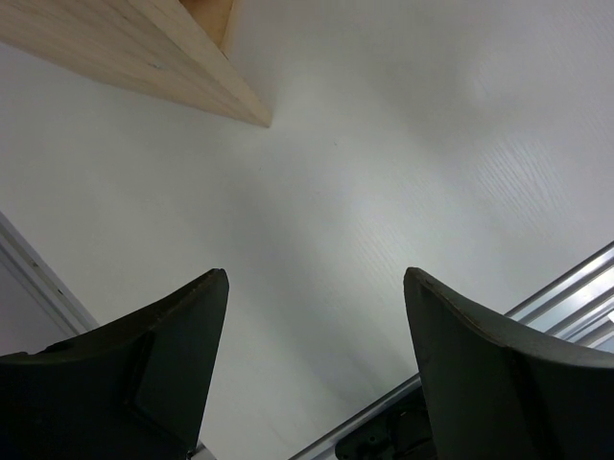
point 202,308 or point 44,264 nearer to camera
Answer: Point 202,308
point 302,284 or point 499,404 nearer to camera
Answer: Point 499,404
How far are point 370,254 and point 44,264 from each other?
Answer: Approx. 38.4 cm
Say the depth of point 576,174.
Answer: Approx. 40.4 cm
How far away does point 370,254 sit from the point where this was shot?
Answer: Approx. 42.4 cm
